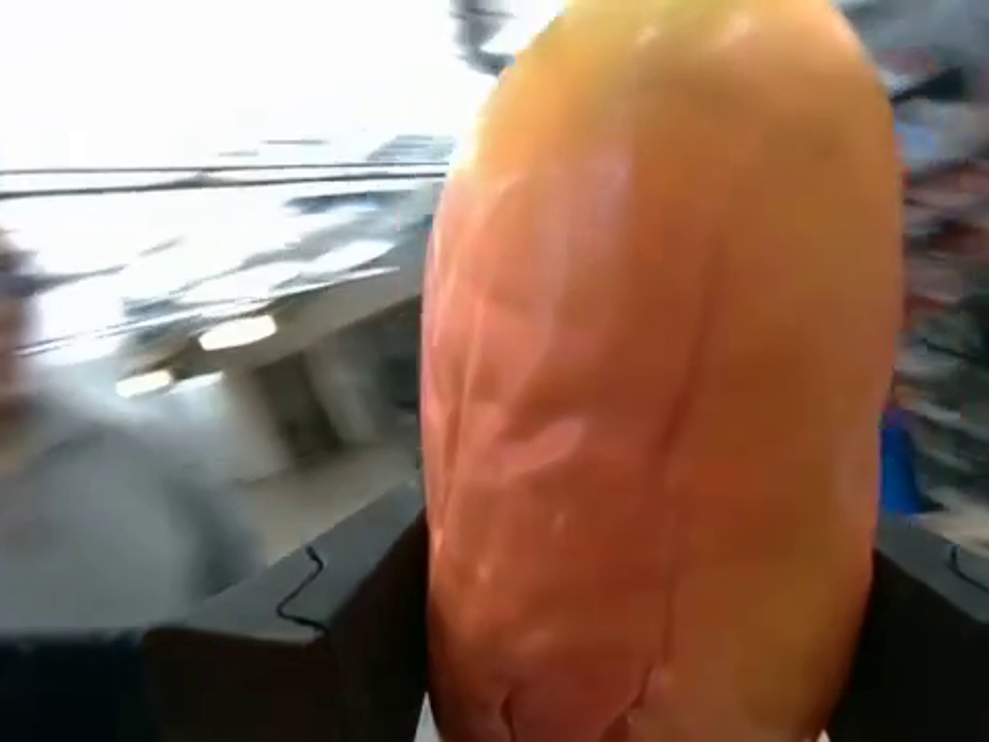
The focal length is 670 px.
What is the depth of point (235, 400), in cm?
409.5
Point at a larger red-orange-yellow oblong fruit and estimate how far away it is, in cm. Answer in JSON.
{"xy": [662, 312], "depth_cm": 6.1}
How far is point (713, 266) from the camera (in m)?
0.06
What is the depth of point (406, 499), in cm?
8.8
